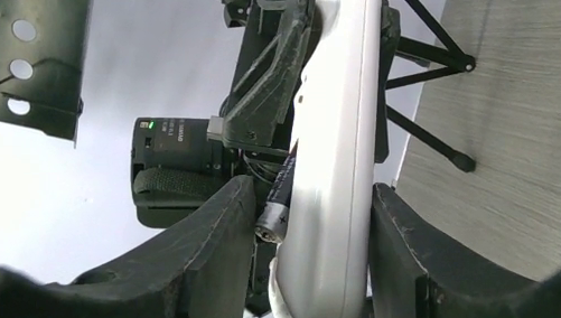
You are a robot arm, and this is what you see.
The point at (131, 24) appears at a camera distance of 65.3 centimeters.
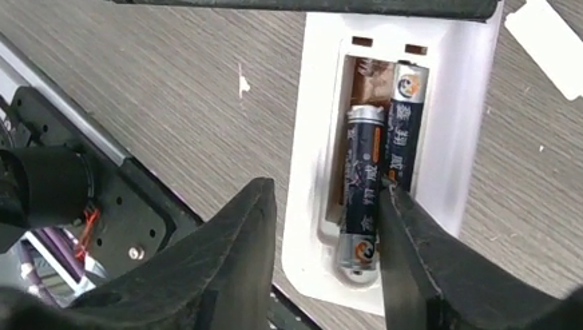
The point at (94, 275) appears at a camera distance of 48.2 centimeters.
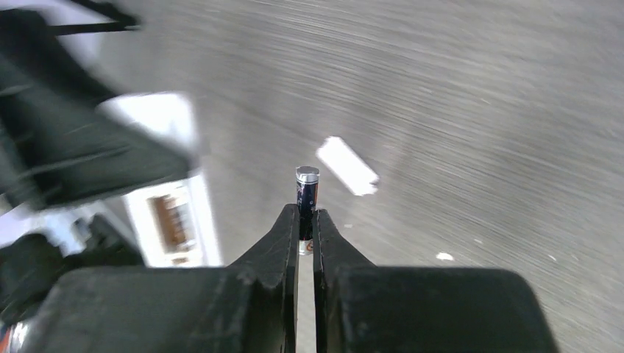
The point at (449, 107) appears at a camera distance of 23.9 centimeters.
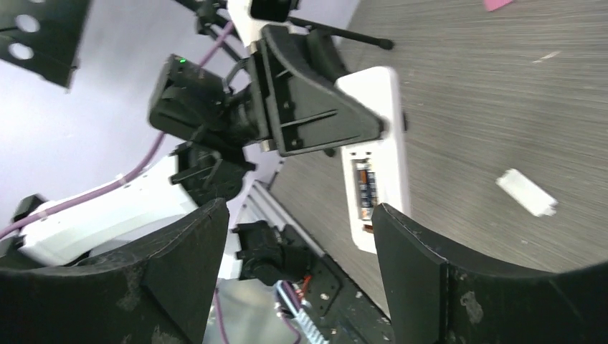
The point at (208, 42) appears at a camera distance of 63.6 centimeters.
